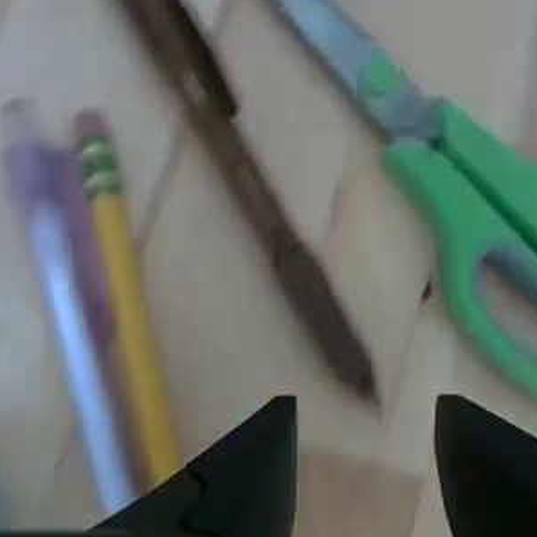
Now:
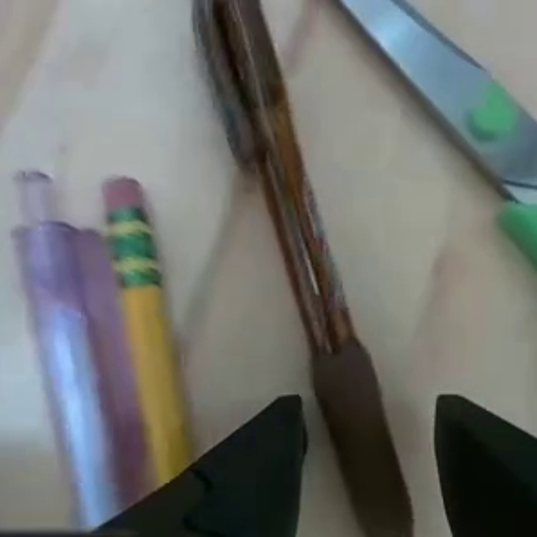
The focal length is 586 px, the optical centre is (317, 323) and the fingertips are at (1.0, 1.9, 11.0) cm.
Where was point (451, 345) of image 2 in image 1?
[344, 254]
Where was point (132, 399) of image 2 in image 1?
[103, 282]
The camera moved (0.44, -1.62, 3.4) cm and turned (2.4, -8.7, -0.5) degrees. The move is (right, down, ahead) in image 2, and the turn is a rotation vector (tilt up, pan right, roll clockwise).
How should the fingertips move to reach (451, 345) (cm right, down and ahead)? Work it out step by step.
In image 1: (344, 254)
Lens distortion: small
Without the rotation = (344, 254) rotated by (-2.4, 8.7, 0.5) degrees = (435, 278)
Disparity in y = 278 - 345 = -67 px
Pixels from centre = 278 - 323 = -45 px
Depth = (focal length · move down - pixels from centre · move ahead) / disparity = (586 · (-1.62) - (-45) · 3.4) / (-67) = (-949.32 - (-153)) / (-67) = -796.32 / (-67) = 11.9 cm
Right of the camera = (x - centre x) · depth / focal length = (451 - 317) · 11.9 / 586 = 2.7 cm
Down from the camera = (y - centre y) · depth / focal length = (345 - 323) · 11.9 / 586 = 0.4 cm
From the fingertips = (right, down, depth) - fingertips = (2.7, 0.4, 11.9) - (1.0, 1.9, 11.0) = (1.7, -1.5, 0.9) cm
Would the fingertips close on that exact spot? maybe
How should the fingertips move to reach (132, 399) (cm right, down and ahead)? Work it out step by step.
In image 1: (103, 282)
Lens distortion: small
Without the rotation = (103, 282) rotated by (-2.4, 8.7, 0.5) degrees = (200, 306)
Disparity in y = 306 - 399 = -93 px
Pixels from centre = 306 - 323 = -17 px
Depth = (focal length · move down - pixels from centre · move ahead) / disparity = (586 · (-1.62) - (-17) · 3.4) / (-93) = (-949.32 - (-57.8)) / (-93) = -891.52 / (-93) = 9.6 cm
Right of the camera = (x - centre x) · depth / focal length = (132 - 317) · 9.6 / 586 = -3.0 cm
Down from the camera = (y - centre y) · depth / focal length = (399 - 323) · 9.6 / 586 = 1.2 cm
From the fingertips = (right, down, depth) - fingertips = (-3.0, 1.2, 9.6) - (1.0, 1.9, 11.0) = (-4.0, -0.7, -1.4) cm
Would the fingertips close on that exact spot? maybe
